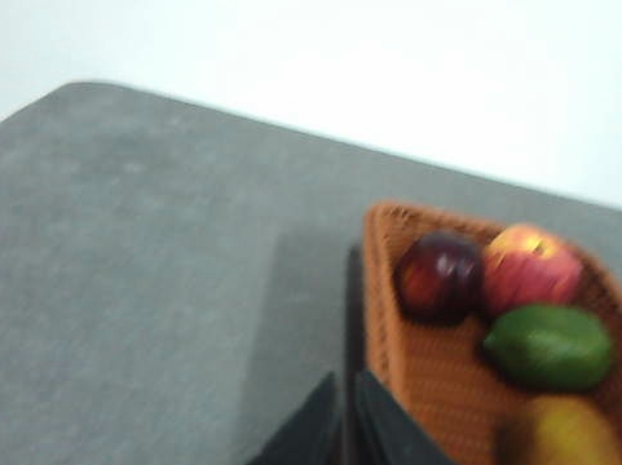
Question: the 3d offset from hand to the yellow-brown fruit seen at 568,464 in hand frame
1: left by 10.2 centimetres, up by 12.3 centimetres, forward by 12.0 centimetres 2: left by 10.2 centimetres, down by 12.3 centimetres, forward by 12.0 centimetres 3: right by 10.2 centimetres, down by 12.3 centimetres, forward by 12.0 centimetres 4: right by 10.2 centimetres, up by 12.3 centimetres, forward by 12.0 centimetres
Answer: 3

Question: Which is nearer the gripper, the brown wicker basket seen at 437,382 or the red apple seen at 530,268?
1: the brown wicker basket 2: the red apple
Answer: 1

Question: Does the end effector need a leftward or rightward shift to align with the green fruit seen at 547,346?
1: right 2: left
Answer: 1

Question: Determine the axial distance between the fingertips and the dark purple fruit seen at 440,277.
1: 14.8 centimetres 2: 25.8 centimetres 3: 8.4 centimetres 4: 45.2 centimetres
Answer: 2

